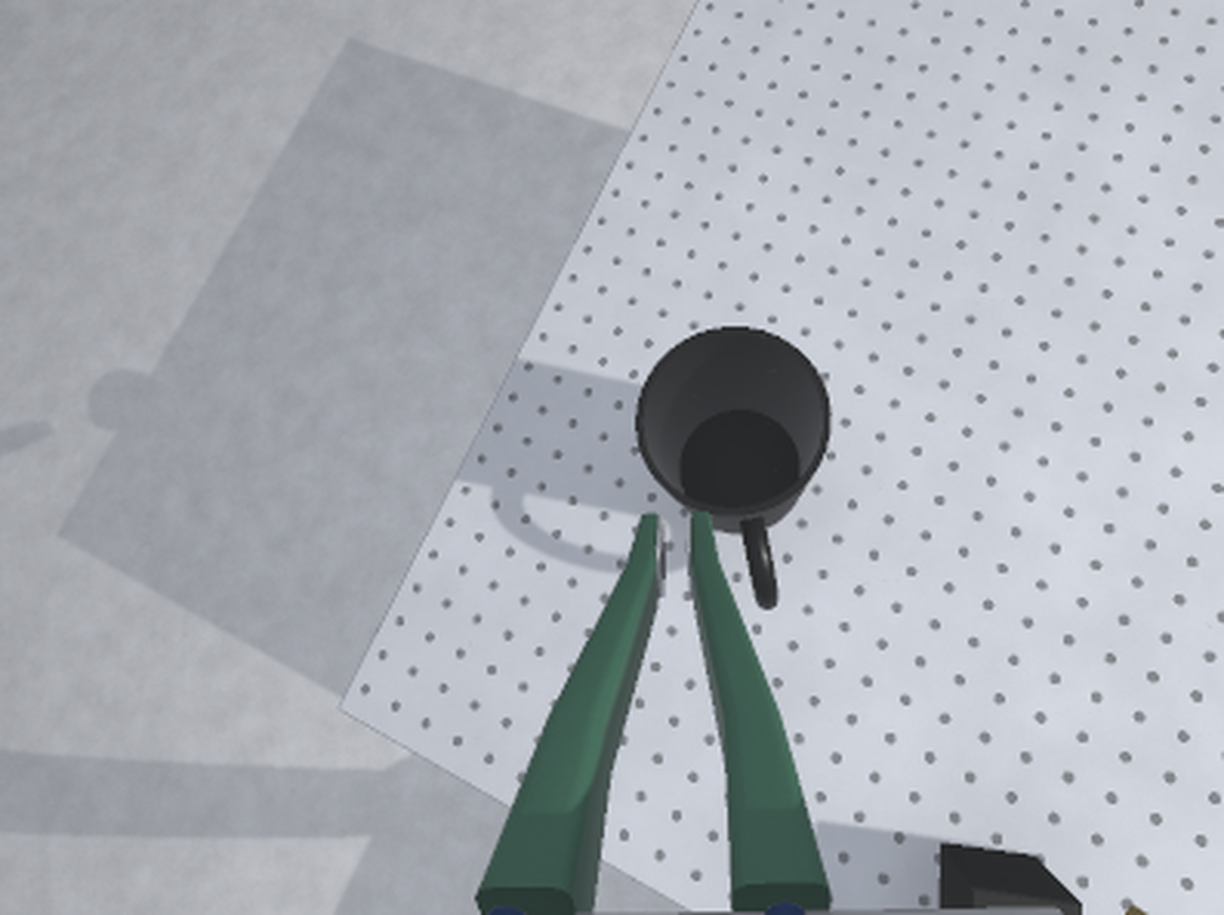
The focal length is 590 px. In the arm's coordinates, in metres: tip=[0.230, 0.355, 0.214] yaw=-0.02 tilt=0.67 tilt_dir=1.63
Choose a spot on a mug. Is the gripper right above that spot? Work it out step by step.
Mug: pixel (735, 435)
Where the gripper would land if lowered vertically: (713, 552)
Gap right in the image ≈ 0.015 m
Gap up in the image ≈ 0.062 m
Image right, in the arm's axes = (cos(yaw), sin(yaw)) = (cos(-0.02), sin(-0.02)) = (1.000, -0.020)
Image up, in the arm's axes = (-sin(yaw), cos(yaw)) = (0.020, 1.000)
Move = gap right · image right + gap up · image up = 0.015 · (1.000, -0.020) + 0.062 · (0.020, 1.000) = (0.016, 0.062) m
New position = tip + move = (0.230, 0.355) + (0.016, 0.062) = (0.246, 0.417) m
Length of the move = √(0.016² + 0.062²) = 0.064 m
Lined up (within 0.02 m)? 0.064 ≥ 0.02, so no
